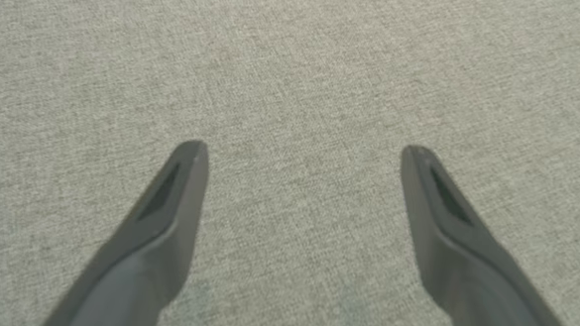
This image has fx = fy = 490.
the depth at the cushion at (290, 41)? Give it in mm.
205mm.
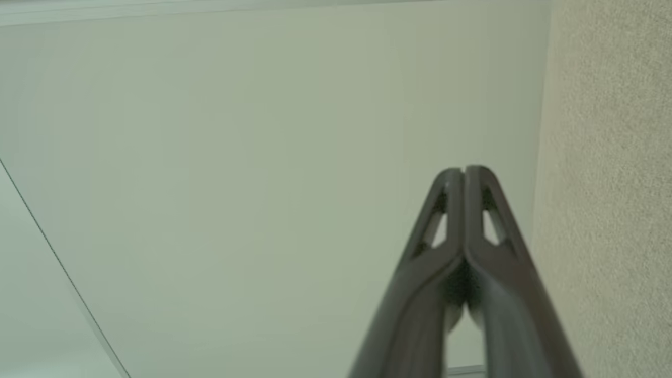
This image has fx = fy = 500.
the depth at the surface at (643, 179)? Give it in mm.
245mm.
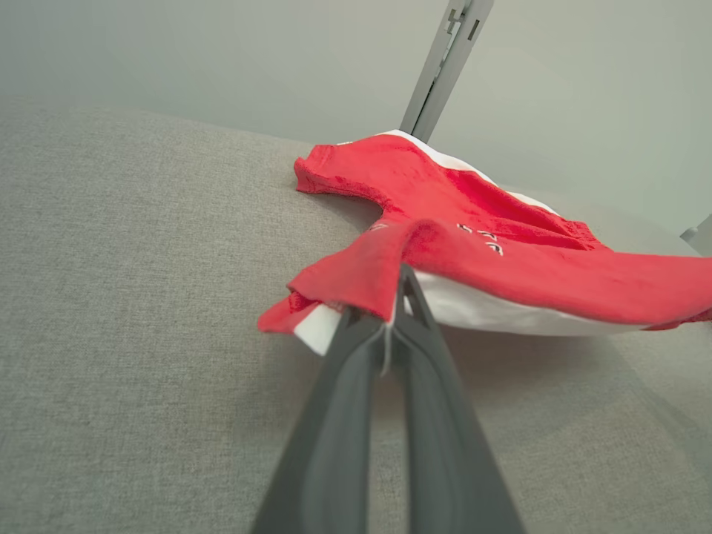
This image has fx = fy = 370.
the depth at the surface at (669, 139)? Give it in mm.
831mm.
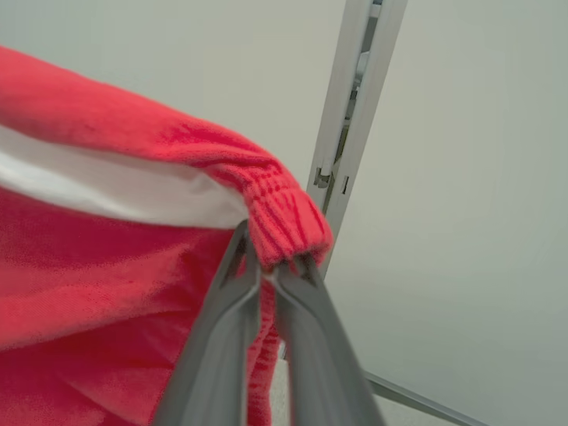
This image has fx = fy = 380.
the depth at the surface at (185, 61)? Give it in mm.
533mm.
